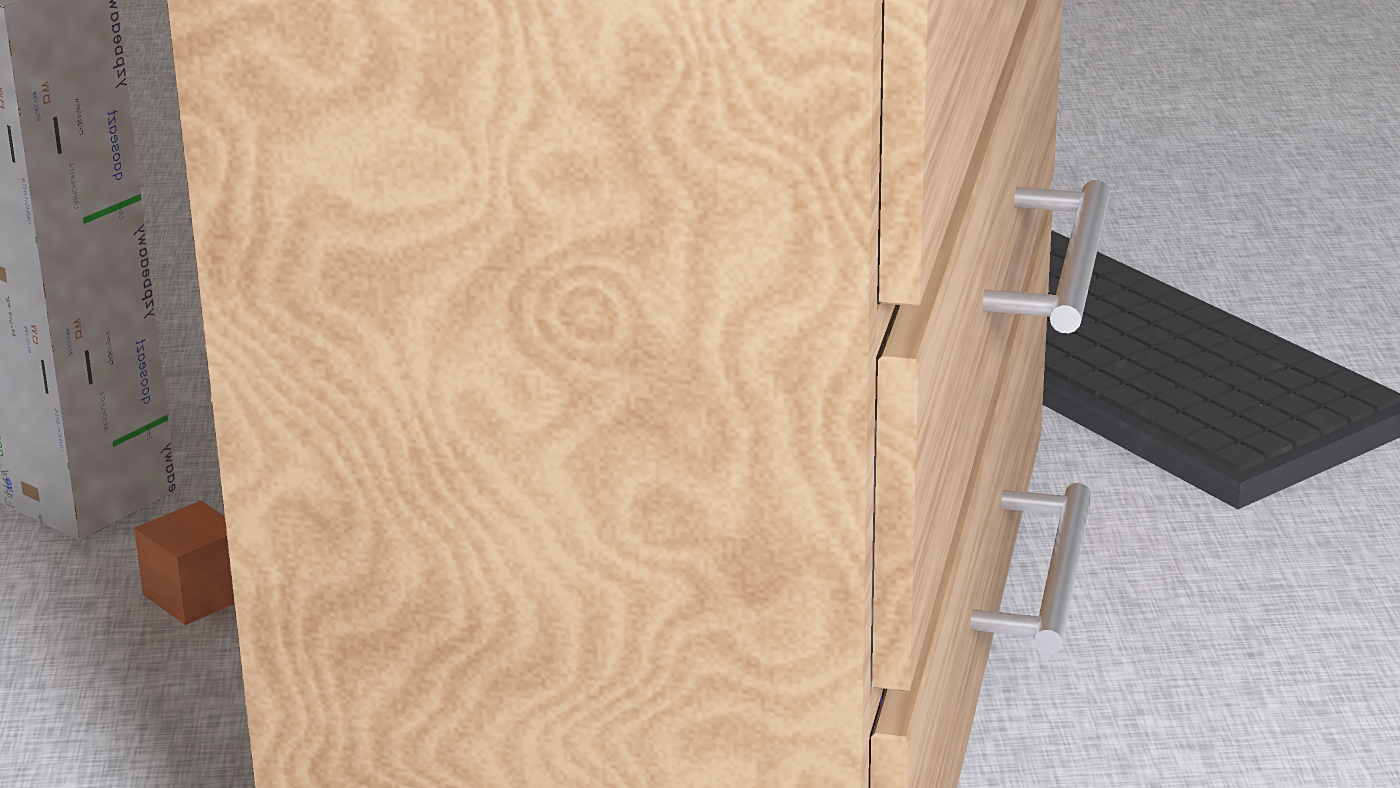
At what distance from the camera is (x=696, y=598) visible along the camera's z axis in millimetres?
824

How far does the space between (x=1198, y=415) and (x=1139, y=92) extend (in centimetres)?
46.5

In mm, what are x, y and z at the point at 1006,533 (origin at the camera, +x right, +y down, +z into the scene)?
(130, 59, 1140)

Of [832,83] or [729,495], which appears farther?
[729,495]

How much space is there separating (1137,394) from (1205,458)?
6.4 cm

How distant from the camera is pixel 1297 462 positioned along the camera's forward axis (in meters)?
1.256

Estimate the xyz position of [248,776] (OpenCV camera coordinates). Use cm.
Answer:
(-17.9, 15.2, 107.0)

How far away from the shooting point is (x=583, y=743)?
2.820 ft

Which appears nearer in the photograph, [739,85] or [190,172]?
[739,85]

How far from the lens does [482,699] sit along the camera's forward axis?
86.0 cm

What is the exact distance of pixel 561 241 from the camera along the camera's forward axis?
0.778m

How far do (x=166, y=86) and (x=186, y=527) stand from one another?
24.89 inches

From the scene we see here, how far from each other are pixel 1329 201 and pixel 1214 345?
23.7 centimetres

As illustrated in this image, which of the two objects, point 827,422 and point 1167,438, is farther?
point 1167,438

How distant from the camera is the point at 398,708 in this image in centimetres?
87.0

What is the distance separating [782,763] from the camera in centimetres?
84.6

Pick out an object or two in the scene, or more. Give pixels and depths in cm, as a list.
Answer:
- cube (186, 562): 115.8 cm

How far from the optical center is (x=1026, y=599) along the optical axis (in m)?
1.178
